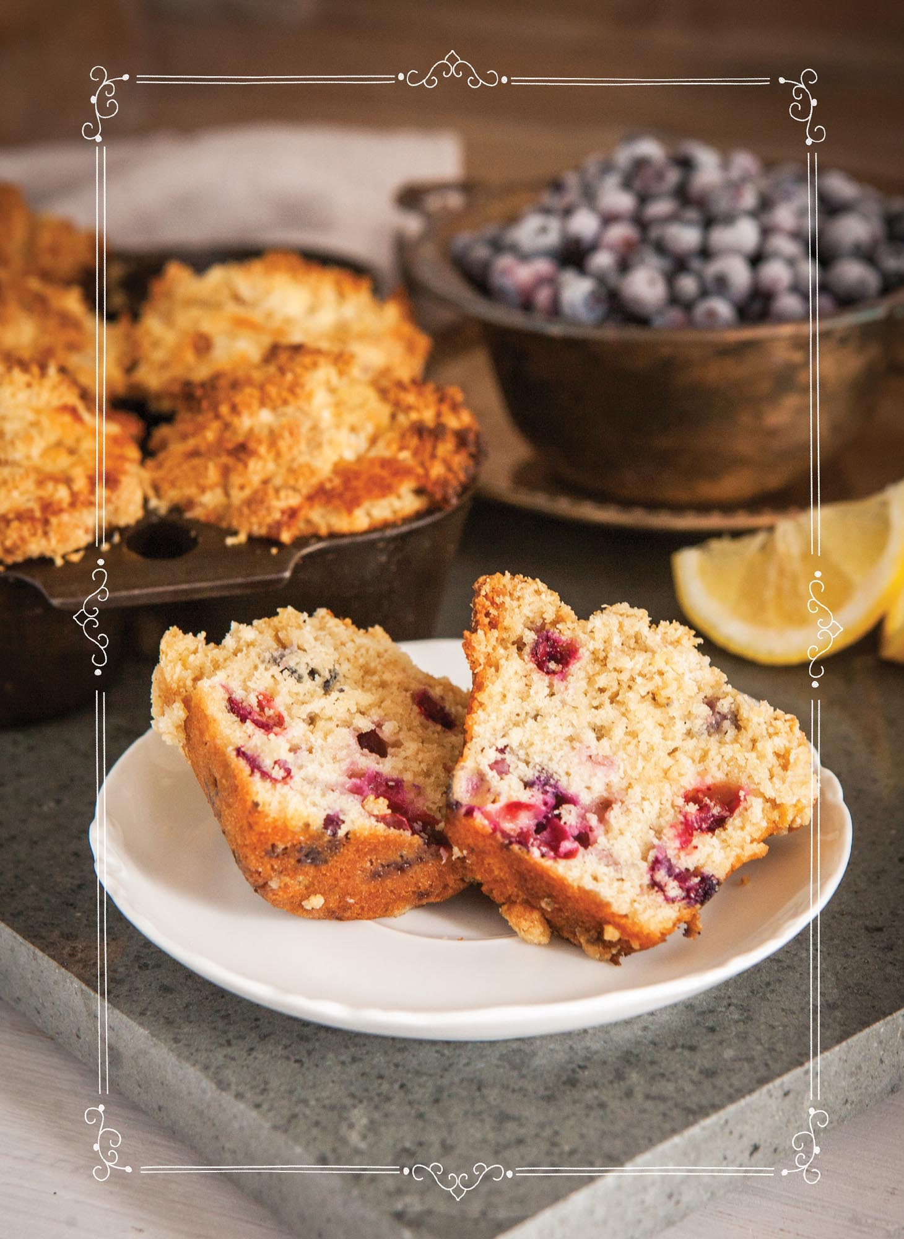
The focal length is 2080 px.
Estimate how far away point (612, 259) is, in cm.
58.3
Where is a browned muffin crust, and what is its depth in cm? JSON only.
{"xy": [311, 448], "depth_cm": 52.4}
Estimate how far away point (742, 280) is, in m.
0.57
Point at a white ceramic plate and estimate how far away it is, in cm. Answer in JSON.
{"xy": [425, 944], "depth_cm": 42.7}
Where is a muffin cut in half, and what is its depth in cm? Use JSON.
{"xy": [610, 770], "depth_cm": 42.7}
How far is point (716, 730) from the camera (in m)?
0.44
